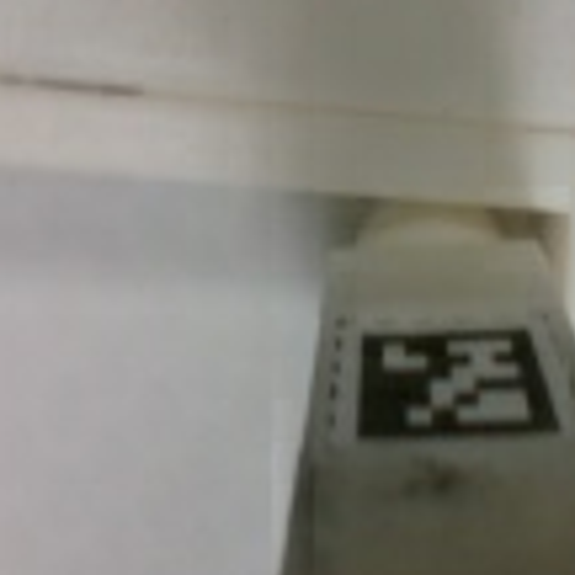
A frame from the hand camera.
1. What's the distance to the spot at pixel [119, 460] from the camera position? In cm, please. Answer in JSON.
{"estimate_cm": 15.9}
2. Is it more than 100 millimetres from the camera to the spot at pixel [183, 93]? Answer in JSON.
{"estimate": true}
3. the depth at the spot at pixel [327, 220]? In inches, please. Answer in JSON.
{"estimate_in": 5.8}
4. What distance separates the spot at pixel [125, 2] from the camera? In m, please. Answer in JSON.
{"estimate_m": 0.120}
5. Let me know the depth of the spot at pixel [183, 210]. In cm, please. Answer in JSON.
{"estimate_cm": 15.0}
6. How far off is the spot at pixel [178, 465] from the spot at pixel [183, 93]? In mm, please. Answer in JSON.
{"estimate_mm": 49}
